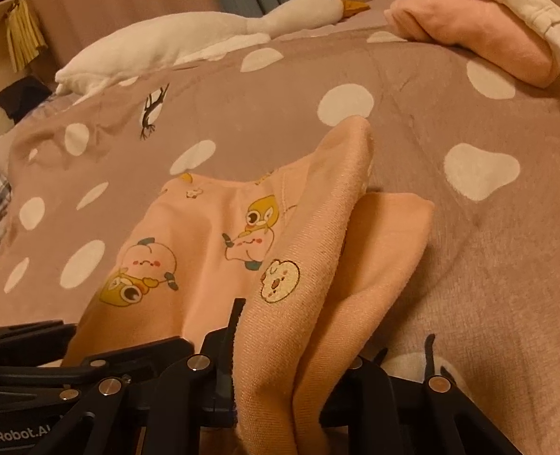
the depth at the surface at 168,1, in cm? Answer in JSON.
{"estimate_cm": 82.1}
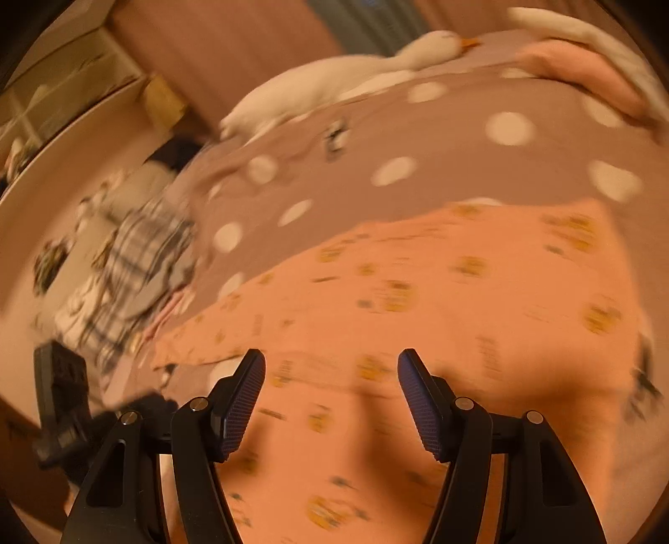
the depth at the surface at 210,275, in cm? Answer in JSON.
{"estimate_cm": 48.6}
